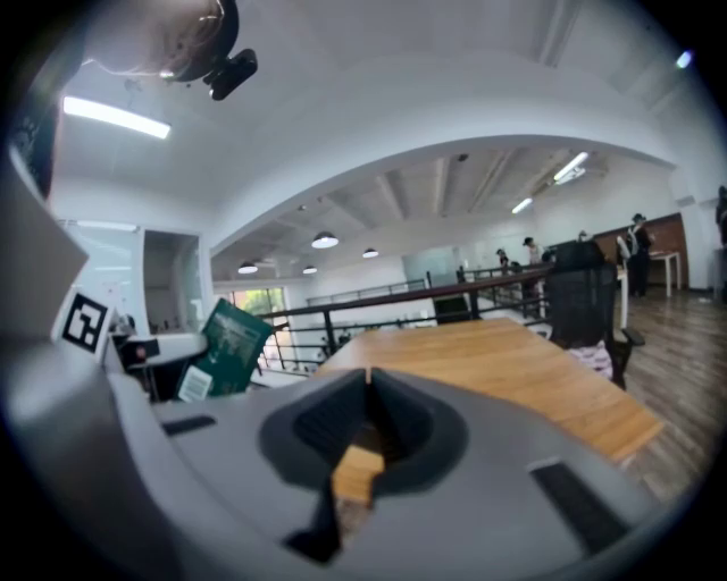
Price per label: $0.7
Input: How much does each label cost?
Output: Each label costs $0.7.
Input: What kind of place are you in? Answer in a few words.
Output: An indoor office or workspace
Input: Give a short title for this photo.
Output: Gripper View of an Upstairs Workspace
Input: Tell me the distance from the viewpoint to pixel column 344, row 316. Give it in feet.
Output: 22.3
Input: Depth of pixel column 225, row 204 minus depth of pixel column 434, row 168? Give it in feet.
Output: -4.9
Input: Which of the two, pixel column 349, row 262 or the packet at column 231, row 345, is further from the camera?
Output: pixel column 349, row 262
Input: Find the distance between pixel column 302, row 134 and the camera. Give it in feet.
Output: 5.0
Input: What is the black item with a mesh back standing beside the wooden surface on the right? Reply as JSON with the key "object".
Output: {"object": "office chair"}
